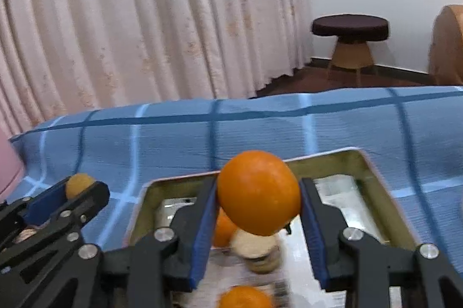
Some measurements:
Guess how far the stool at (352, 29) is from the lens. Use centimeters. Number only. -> 168.4
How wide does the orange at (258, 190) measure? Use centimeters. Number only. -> 3.4
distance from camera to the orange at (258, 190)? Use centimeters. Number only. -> 10.3
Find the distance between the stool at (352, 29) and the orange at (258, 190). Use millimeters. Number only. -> 1849
